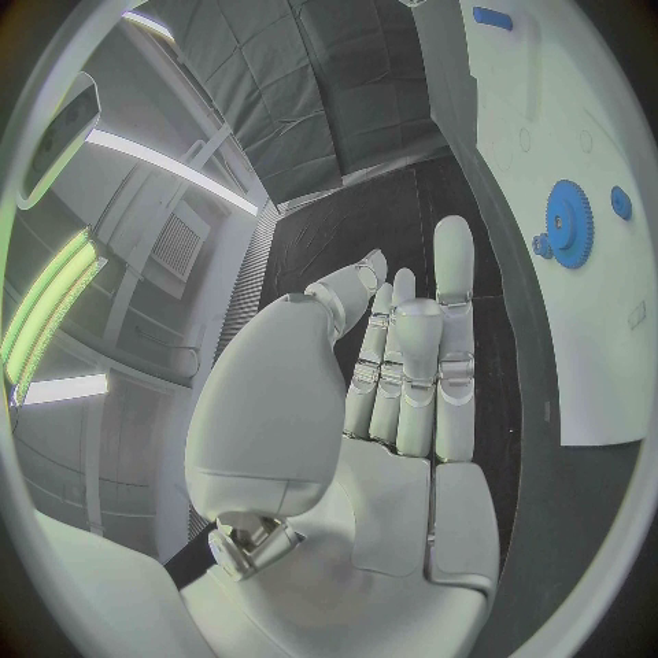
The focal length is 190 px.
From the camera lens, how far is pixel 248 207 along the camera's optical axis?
1.70 meters

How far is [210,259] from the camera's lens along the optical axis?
1.83 metres

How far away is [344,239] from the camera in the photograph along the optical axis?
101.0cm

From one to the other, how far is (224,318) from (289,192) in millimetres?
990

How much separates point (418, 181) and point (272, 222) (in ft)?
4.01

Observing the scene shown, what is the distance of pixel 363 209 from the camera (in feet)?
3.33

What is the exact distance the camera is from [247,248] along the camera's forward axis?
1569 millimetres

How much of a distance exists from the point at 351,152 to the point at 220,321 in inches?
57.84

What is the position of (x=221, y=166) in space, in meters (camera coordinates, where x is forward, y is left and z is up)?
(1.833, 1.466, 1.738)

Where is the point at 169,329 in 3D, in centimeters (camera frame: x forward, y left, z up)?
(142.7, 162.0, 0.6)

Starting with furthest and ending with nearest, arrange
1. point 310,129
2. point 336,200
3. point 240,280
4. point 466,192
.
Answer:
point 240,280, point 336,200, point 310,129, point 466,192

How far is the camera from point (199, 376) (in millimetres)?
1327

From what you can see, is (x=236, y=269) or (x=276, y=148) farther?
(x=236, y=269)

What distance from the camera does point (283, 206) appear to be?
4.990 feet

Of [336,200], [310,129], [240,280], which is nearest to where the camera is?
[310,129]

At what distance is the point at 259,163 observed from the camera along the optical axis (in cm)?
110.1

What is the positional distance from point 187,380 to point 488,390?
6.729 feet

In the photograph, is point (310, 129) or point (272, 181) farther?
point (272, 181)

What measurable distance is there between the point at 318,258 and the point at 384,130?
2.551 feet

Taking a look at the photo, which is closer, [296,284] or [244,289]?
[296,284]

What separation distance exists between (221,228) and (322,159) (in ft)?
5.41

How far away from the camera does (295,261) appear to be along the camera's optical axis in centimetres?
115.6

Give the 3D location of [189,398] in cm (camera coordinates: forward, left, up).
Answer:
(126.4, 120.8, -46.2)
